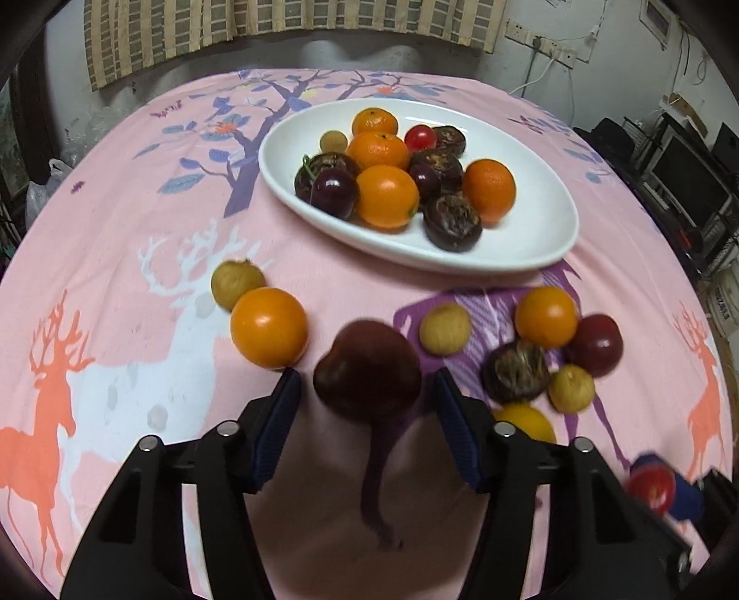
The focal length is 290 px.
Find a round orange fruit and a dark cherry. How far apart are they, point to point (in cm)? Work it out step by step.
Round orange fruit: pixel (268, 319), depth ≈ 10.7 cm
Dark cherry: pixel (596, 346), depth ≈ 11.4 cm
Difference in the image plane ≈ 16.3 cm
Depth difference = 11.4 - 10.7 = 0.7 cm
Total distance = √(difference in the image plane² + depth difference²) = √(16.3² + 0.7²) = 16.3 cm
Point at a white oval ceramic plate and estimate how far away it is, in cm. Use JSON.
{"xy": [540, 228], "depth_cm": 18.6}
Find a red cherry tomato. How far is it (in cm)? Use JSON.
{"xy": [419, 138], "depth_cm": 21.3}
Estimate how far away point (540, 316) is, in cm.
12.6
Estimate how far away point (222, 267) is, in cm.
13.0
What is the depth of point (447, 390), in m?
0.100
